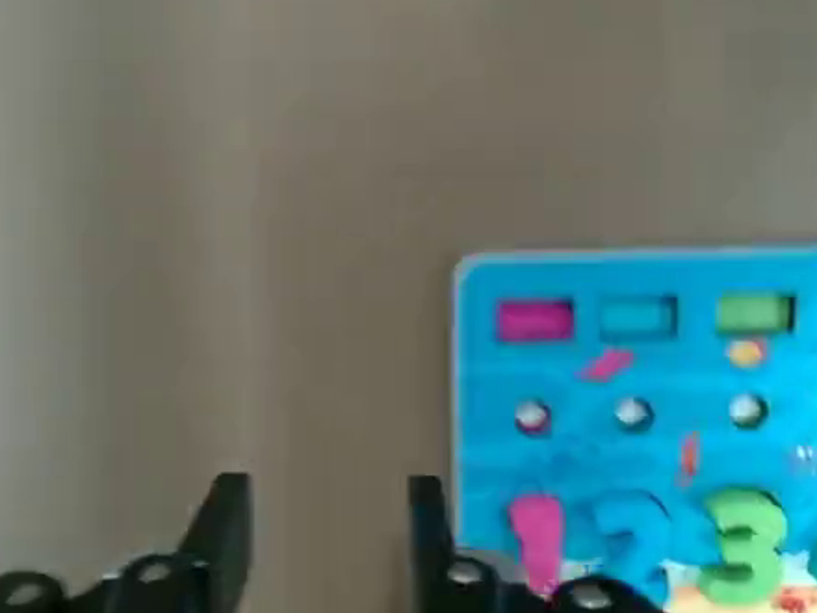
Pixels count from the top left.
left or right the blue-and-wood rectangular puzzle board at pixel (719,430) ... right
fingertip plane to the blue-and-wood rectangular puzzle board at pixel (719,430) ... 7.9 centimeters
